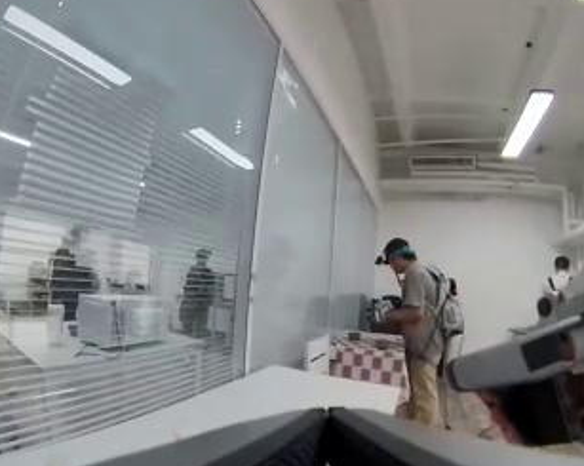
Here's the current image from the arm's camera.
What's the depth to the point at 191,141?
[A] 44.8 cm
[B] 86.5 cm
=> B
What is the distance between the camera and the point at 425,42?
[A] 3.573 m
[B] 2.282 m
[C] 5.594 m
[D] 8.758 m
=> B
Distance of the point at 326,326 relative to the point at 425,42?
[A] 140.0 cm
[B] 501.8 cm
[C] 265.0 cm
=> C
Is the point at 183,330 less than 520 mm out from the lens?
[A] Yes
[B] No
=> B
